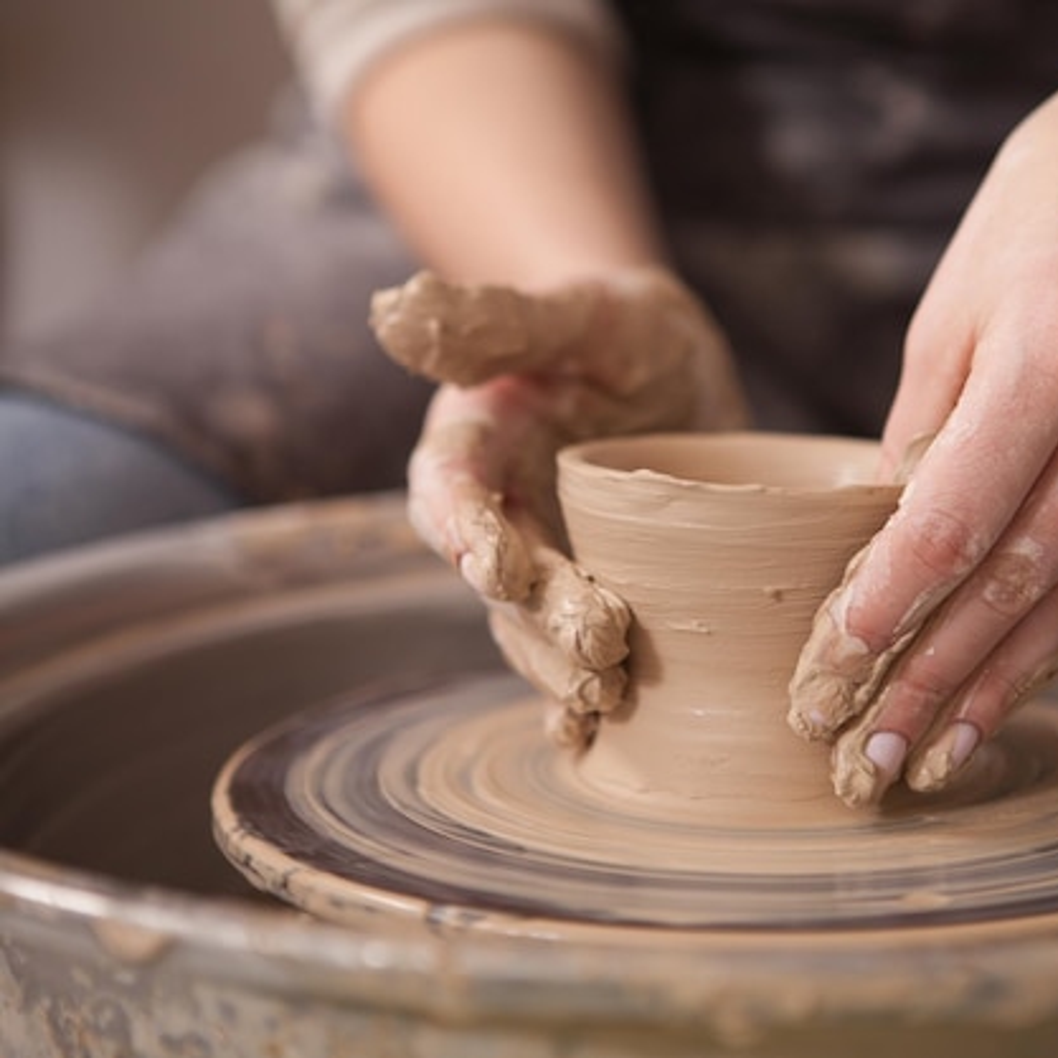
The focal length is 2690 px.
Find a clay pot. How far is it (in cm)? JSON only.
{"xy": [716, 607], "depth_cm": 63.6}
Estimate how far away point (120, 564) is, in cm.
83.0
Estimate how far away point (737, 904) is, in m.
0.597
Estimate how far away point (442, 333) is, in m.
0.692
